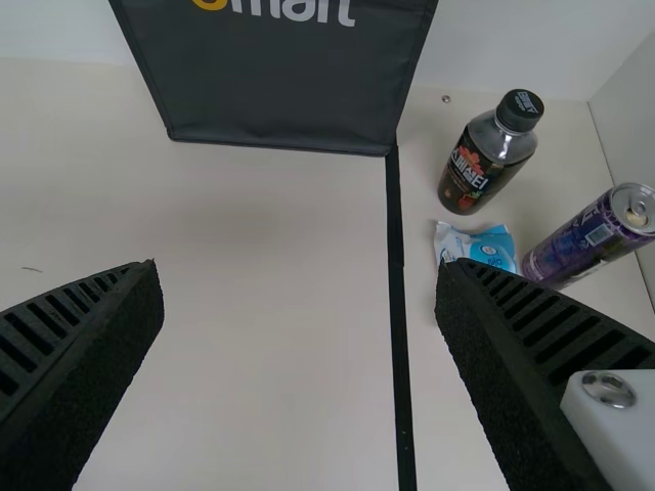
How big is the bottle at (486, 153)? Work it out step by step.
True span ≈ 16.1 cm
Endpoints: (442, 202), (539, 97)
Span in pixels = sqrt((539 - 442)^2 + (202 - 97)^2) = 143 px
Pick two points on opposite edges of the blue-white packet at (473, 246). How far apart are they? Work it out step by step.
True span ≈ 8.7 cm
Endpoints: (434, 245), (514, 249)
Span in pixels = sqrt((514 - 434)^2 + (249 - 245)^2) = 80 px
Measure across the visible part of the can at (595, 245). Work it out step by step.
True span ≈ 5.6 cm
Endpoints: (579, 213), (605, 264)
Span in pixels = sqrt((605 - 579)^2 + (264 - 213)^2) = 57 px
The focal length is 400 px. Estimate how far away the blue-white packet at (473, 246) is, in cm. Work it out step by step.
Distance = focal length * true span / span in pixels = 400 * 8.7 / 80 = 43.5 cm
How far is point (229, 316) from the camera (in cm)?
43.1
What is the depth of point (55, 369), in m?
0.071
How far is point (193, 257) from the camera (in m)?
0.455
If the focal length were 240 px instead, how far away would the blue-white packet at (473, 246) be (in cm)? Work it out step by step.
Distance = focal length * true span / span in pixels = 240 * 8.7 / 80 = 26.1 cm
